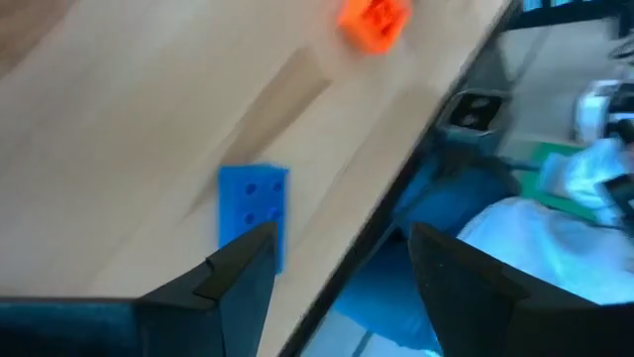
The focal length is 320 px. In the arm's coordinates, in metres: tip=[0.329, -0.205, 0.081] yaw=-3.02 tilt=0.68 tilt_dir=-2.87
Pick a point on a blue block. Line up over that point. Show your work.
Blue block: pixel (252, 207)
Spot straight below the gripper: (255, 193)
Offset right in the image ≈ -0.002 m
Offset up in the image ≈ -0.007 m
Image right, in the arm's axes = (cos(yaw), sin(yaw)) = (cos(-3.02), sin(-3.02)) = (-0.993, -0.121)
Image up, in the arm's axes = (-sin(yaw), cos(yaw)) = (0.121, -0.993)
Move = offset right · image right + offset up · image up = -0.002 · (-0.993, -0.121) + (-0.007) · (0.121, -0.993) = (0.001, 0.007) m
Target = tip + move = (0.329, -0.205) + (0.001, 0.007) = (0.330, -0.198) m
Distance to move = √(0.001² + 0.007²) = 0.007 m
Lined up before moving (within 0.02 m)? 0.007 < 0.02, so yes
